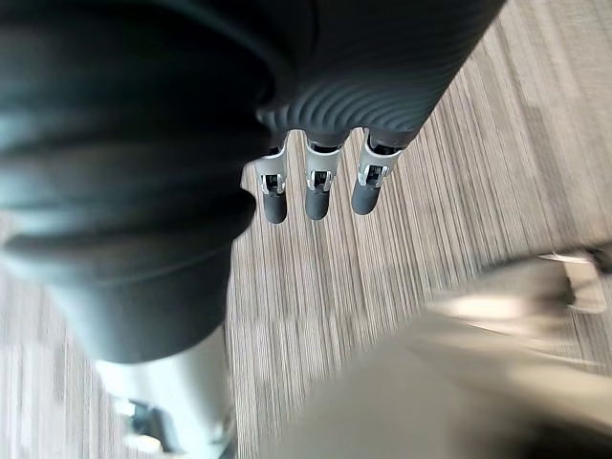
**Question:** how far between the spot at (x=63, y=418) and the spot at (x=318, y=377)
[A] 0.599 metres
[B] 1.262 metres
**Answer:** A

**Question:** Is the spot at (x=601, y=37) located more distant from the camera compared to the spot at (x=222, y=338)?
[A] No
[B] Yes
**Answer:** B

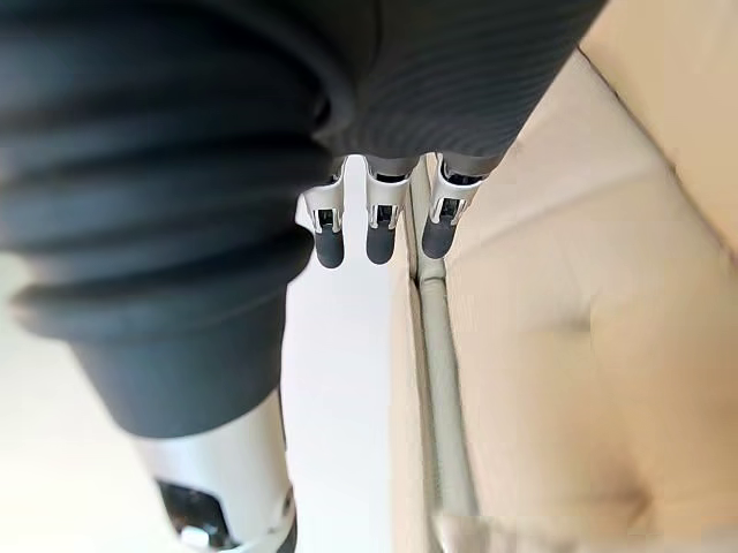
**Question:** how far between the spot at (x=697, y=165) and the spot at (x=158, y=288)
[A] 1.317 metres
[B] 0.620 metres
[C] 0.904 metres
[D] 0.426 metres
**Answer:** B

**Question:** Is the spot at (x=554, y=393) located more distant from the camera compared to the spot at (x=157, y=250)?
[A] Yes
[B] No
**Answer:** A

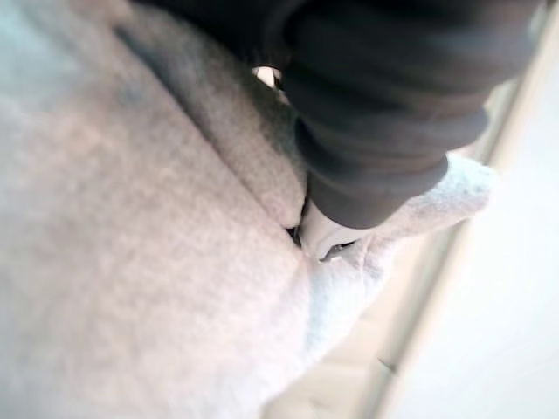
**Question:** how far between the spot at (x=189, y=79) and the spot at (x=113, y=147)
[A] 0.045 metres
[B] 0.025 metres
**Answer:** B

